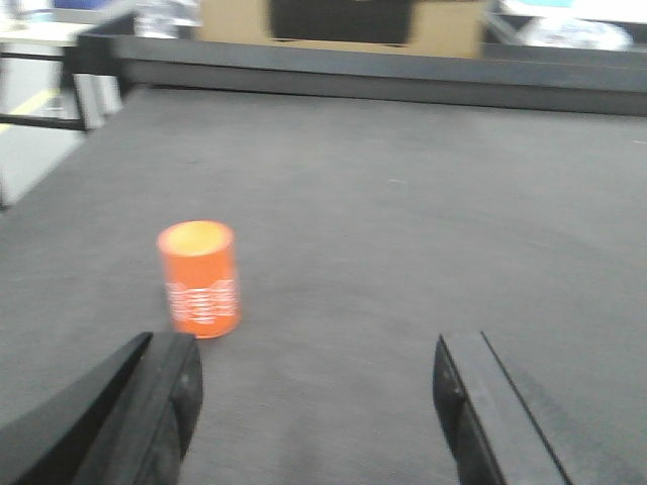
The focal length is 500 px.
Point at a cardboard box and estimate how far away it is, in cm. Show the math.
Location: (411, 27)
Edge pixels: (201, 28), (481, 28)
Apparent size = 481 − 201 = 280 px
True size ≈ 46.0 cm
Depth = focal length × true size ÷ apparent size = 500 × 46.0 ÷ 280 = 82.1 cm
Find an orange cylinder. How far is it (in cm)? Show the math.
Location: (196, 248)
Edge pixels: (193, 222), (205, 337)
Apparent size = √((205 − 193)² + (337 − 222)²) = 116 px
True size ≈ 8.9 cm
Depth = focal length × true size ÷ apparent size = 500 × 8.9 ÷ 116 = 38.4 cm
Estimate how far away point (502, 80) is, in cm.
81.6
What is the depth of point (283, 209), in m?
0.55
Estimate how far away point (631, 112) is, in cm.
83.9
